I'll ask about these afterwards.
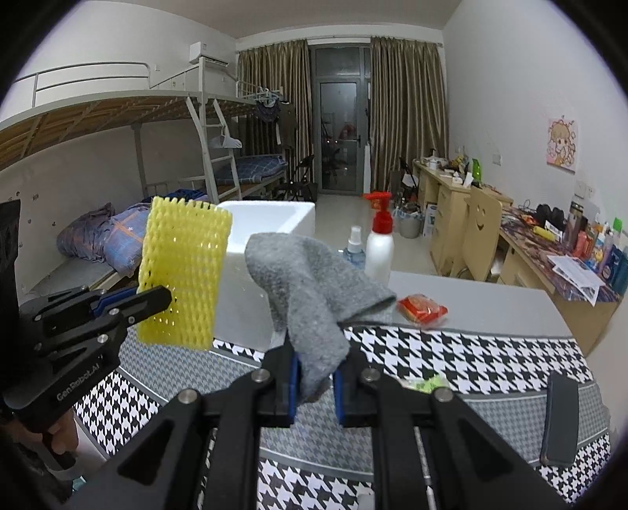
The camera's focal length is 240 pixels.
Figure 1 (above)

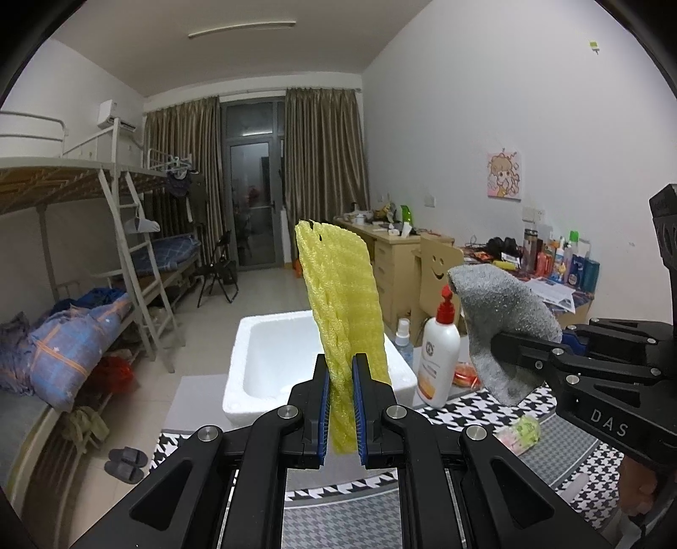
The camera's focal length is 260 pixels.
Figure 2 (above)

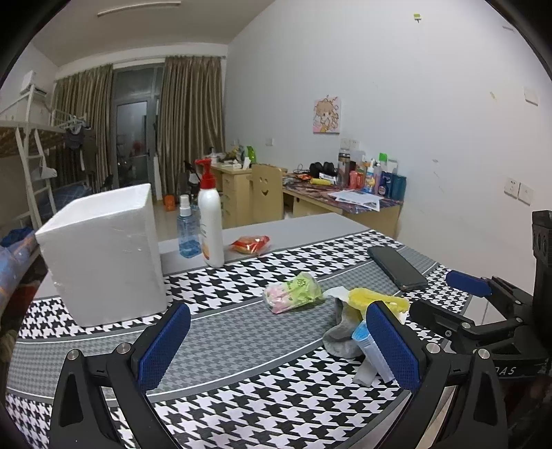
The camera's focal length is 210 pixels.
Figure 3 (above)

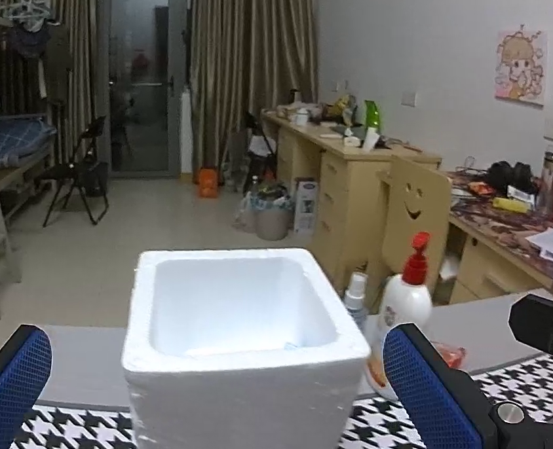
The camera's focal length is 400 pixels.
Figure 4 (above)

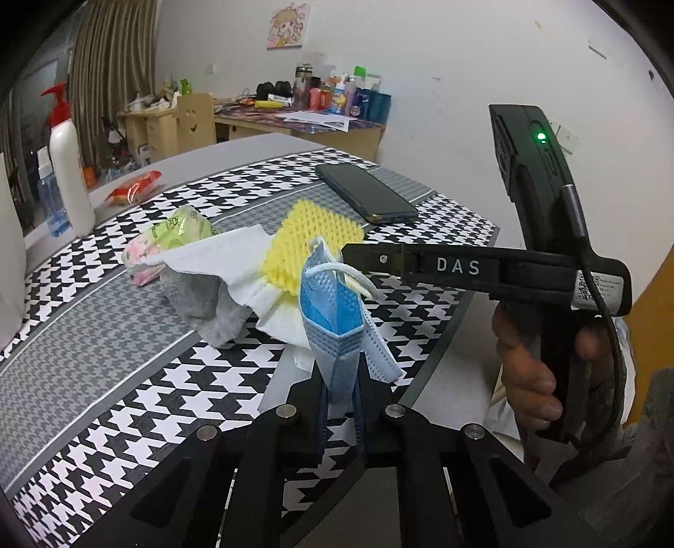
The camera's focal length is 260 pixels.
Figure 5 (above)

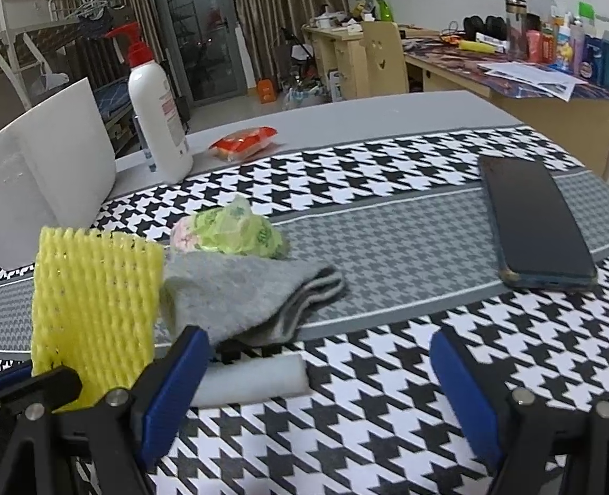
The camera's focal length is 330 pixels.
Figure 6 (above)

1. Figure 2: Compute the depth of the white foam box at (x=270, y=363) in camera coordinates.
34.6 centimeters
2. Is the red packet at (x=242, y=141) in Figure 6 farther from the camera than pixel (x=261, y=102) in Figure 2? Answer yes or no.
No
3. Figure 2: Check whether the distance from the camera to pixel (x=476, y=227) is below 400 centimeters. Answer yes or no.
Yes
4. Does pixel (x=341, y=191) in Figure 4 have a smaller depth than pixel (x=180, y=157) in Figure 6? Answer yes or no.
No
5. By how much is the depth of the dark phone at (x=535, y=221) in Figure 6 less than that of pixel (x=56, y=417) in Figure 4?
15.5 centimeters
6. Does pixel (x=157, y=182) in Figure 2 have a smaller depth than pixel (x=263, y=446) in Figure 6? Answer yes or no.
No
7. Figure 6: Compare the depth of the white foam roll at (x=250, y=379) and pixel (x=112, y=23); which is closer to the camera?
The white foam roll at (x=250, y=379)
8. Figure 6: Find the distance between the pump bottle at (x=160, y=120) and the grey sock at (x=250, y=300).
24.9 centimeters
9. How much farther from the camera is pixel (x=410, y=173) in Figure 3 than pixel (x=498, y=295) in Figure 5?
92.6 centimeters
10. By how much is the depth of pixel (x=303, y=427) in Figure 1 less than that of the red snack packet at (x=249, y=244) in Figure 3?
21.8 centimeters
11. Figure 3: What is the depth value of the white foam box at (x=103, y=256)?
19.4 centimeters
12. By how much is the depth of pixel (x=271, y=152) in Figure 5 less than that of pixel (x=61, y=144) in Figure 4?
290.0 centimeters
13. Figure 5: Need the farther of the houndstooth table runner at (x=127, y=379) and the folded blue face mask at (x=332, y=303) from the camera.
The houndstooth table runner
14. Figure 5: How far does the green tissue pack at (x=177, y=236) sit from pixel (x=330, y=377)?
16.2 centimeters
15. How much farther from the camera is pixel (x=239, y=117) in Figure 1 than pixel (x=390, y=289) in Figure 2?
139.2 centimeters
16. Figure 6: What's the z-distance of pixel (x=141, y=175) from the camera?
40.4 centimeters
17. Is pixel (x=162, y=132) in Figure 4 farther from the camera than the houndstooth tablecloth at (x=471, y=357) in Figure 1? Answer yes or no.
Yes
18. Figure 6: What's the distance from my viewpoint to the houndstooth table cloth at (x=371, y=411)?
14.0 centimeters
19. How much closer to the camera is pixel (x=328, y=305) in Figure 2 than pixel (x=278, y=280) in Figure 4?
30.7 centimeters
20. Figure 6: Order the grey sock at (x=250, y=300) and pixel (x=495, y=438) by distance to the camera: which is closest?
Pixel (x=495, y=438)
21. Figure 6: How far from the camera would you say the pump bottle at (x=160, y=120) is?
30.9 centimeters
